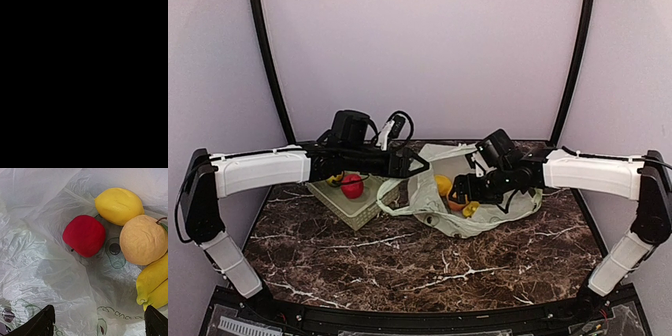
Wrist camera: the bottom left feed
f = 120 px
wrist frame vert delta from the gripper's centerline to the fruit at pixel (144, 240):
Up: 3.9 centimeters
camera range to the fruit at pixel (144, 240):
14.4 centimeters
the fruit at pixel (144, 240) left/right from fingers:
Right: 5.6 centimeters
